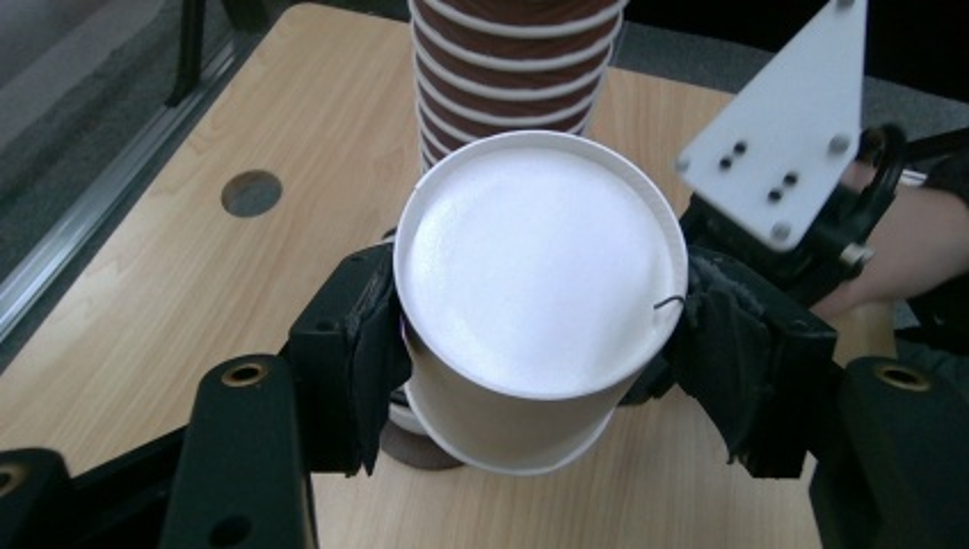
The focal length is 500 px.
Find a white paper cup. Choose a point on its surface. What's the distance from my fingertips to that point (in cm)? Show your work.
Where the fingertips would meet: pixel (529, 302), depth ≈ 11.2 cm
White paper cup: pixel (540, 248), depth ≈ 9.5 cm
Forward = object depth − fingertip depth = 9.5 − 11.2 = -1.7 cm
Right of the fingertips ≈ 0.1 cm
Down from the fingertips ≈ -1.1 cm
Distance = √(forward² + right² + down²) = √((-1.7)² + 0.1² + (-1.1)²) = 2.0 cm
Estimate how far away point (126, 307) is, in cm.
36.1
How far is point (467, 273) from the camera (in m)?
0.092
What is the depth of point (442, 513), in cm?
30.0
